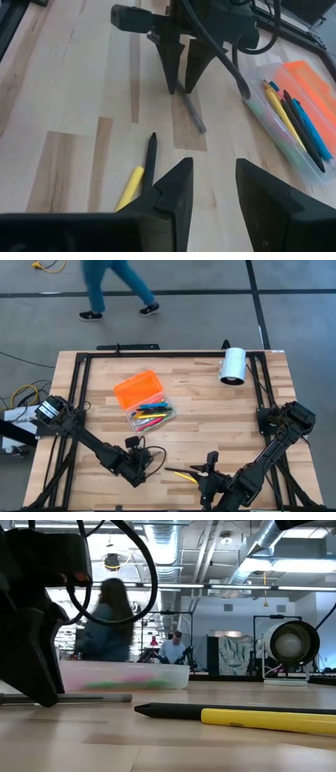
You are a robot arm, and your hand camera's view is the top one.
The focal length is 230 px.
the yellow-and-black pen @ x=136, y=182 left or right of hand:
left
